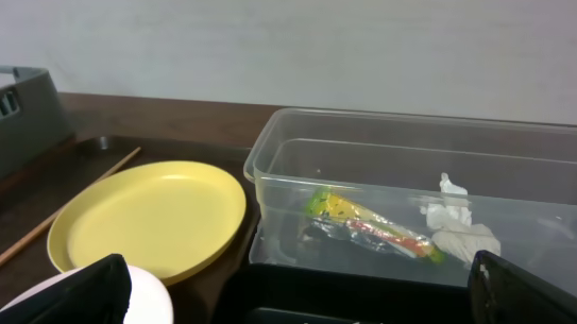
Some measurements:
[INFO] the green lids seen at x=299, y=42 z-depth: not visible
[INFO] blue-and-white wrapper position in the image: no blue-and-white wrapper in view
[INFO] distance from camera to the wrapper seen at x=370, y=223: 0.280 m
